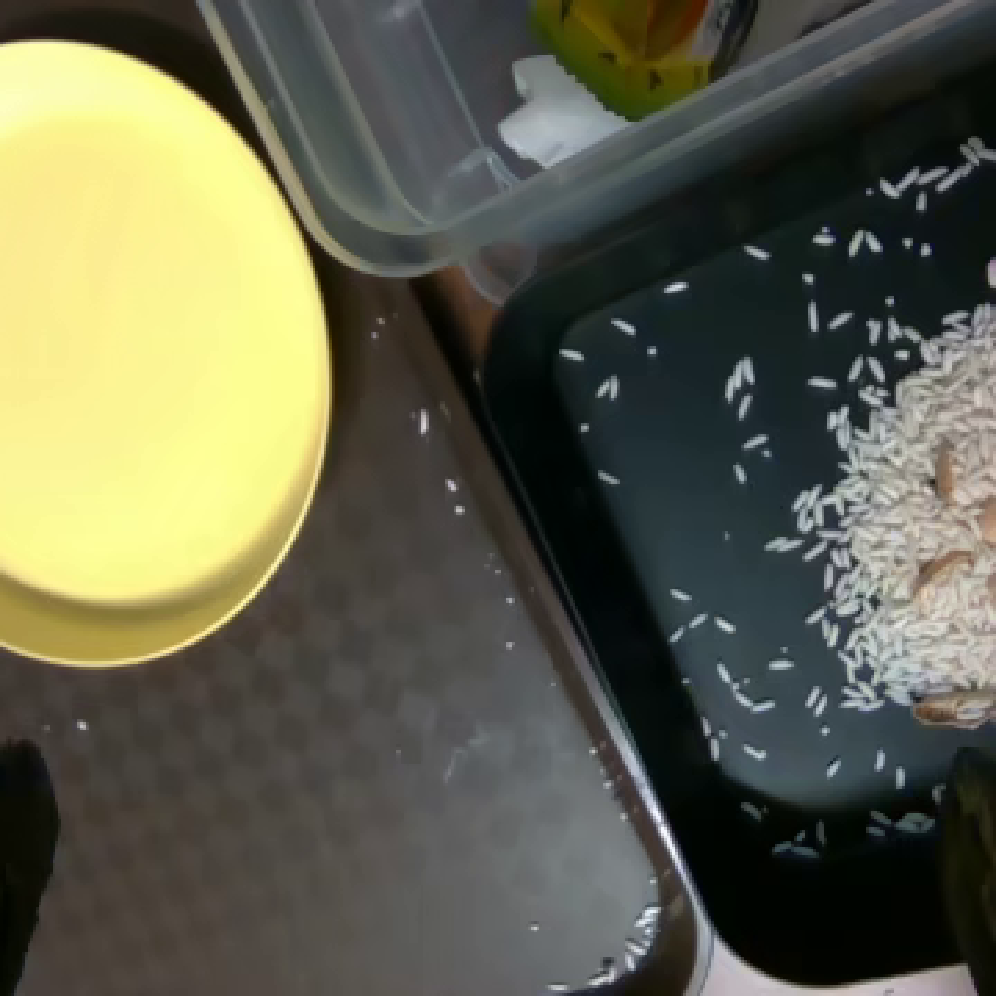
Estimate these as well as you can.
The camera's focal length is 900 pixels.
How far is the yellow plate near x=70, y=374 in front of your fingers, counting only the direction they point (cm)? 20.4cm
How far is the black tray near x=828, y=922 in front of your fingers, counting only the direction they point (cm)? 10.4cm
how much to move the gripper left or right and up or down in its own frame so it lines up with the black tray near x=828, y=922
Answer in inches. right 3.7in / down 5.5in
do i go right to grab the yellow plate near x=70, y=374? no
